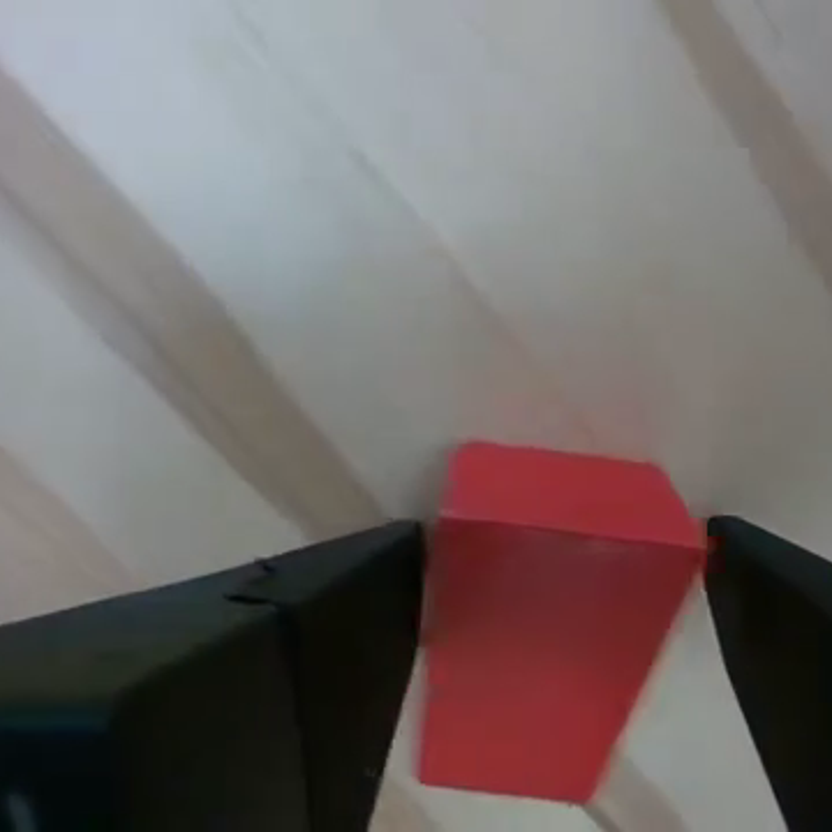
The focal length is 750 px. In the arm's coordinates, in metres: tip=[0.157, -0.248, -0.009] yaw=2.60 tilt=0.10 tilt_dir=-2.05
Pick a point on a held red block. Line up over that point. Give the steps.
Held red block: at (555, 636)
Going straight down, the gripper lands at: (562, 554)
Offset right in the image: about -0.002 m
Offset up in the image: about -0.005 m
Image right, in the arm's axes = (cos(yaw), sin(yaw)) = (cos(2.60), sin(2.60)) = (-0.857, 0.516)
Image up, in the arm's axes = (-sin(yaw), cos(yaw)) = (-0.516, -0.857)
Move = offset right * image right + offset up * image up = -0.002 * (-0.857, 0.516) + (-0.005) * (-0.516, -0.857) = (0.004, 0.003) m
New position = tip + move = (0.157, -0.248) + (0.004, 0.003) = (0.161, -0.245) m
Length of the move = sqrt(0.004^2 + 0.003^2) = 0.005 m
Lined up before moving (within 0.02 m)? 0.005 < 0.02, so yes
